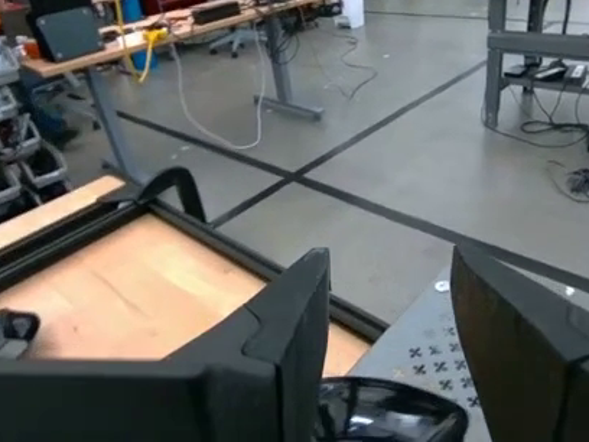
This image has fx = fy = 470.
* **gripper tip distance to the black plate near (374, 412):** 12.4 cm.
